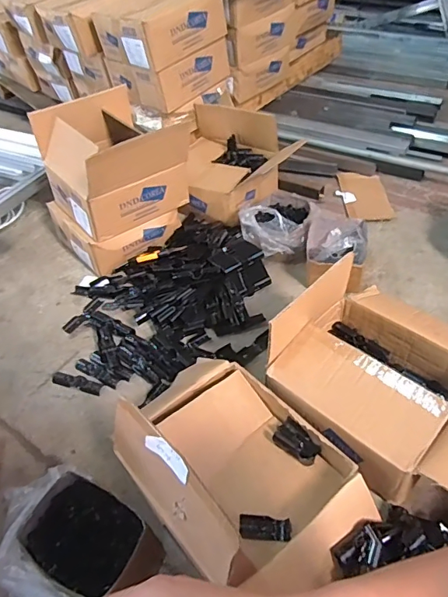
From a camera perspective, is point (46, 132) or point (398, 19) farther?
point (398, 19)

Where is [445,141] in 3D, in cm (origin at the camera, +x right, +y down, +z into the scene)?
(79.0, -55.9, 164.6)

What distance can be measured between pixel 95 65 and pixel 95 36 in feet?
0.33

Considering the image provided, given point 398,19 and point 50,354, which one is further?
point 398,19

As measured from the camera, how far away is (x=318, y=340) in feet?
2.95

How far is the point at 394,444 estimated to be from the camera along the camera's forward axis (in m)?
0.76

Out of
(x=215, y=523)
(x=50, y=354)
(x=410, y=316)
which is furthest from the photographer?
(x=50, y=354)

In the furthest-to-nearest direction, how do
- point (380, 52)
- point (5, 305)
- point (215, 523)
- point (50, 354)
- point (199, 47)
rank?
point (380, 52)
point (199, 47)
point (5, 305)
point (50, 354)
point (215, 523)

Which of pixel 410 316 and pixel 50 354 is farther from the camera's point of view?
pixel 50 354

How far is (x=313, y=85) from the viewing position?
2.07 m

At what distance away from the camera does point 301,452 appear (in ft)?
2.67

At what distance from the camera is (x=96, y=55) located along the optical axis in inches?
59.60

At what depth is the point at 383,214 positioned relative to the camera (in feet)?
4.73

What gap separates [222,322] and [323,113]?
1.11 metres

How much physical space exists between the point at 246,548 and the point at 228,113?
1.23 m

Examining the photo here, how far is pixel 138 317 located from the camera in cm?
115.6

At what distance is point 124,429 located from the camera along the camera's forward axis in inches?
30.06

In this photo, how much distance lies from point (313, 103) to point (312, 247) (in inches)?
34.05

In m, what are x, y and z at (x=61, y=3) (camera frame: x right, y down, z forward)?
(-0.540, -0.979, 1.530)

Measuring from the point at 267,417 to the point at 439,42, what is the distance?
2.27 m

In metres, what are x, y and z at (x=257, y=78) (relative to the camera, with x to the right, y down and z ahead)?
(0.123, -0.816, 1.713)

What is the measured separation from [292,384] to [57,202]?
907 mm

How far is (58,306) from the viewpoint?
1.27 meters
